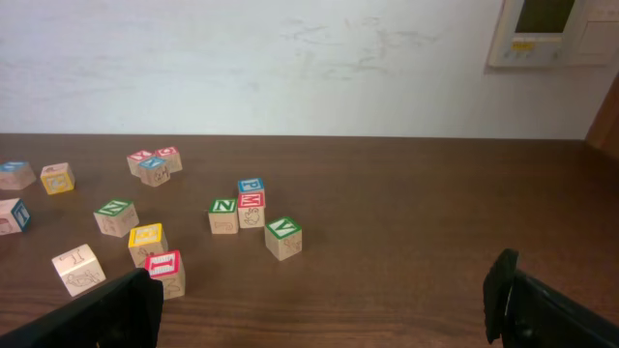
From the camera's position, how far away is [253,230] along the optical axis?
14.87 inches

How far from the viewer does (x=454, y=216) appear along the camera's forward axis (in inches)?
16.09

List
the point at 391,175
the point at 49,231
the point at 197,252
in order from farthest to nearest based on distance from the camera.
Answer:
the point at 391,175, the point at 49,231, the point at 197,252

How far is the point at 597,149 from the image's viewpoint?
1.960 ft

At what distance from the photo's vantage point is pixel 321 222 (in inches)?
15.47

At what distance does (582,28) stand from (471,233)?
43.8 centimetres

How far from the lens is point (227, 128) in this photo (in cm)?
62.1

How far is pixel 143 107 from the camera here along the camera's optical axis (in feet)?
1.964

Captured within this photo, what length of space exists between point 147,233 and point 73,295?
0.082 m

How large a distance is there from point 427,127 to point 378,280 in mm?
404

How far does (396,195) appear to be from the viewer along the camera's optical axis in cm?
44.8

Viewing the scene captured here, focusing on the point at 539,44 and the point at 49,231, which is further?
the point at 539,44

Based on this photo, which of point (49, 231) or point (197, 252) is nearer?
point (197, 252)

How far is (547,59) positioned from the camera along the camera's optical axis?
1.799 feet

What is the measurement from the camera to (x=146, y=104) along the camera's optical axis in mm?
595

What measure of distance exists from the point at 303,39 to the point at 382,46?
0.456 feet

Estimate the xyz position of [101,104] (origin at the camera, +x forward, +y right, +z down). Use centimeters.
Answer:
(59.5, -39.3, -13.0)

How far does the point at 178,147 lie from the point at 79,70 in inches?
8.79

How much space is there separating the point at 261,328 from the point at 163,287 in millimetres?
97

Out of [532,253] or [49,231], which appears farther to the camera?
[49,231]

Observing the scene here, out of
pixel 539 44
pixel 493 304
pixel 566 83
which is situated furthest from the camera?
pixel 566 83

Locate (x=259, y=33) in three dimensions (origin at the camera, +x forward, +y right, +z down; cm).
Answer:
(53.4, -8.0, -23.9)

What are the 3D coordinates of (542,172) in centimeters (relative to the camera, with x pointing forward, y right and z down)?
(51.4, 38.9, -0.1)
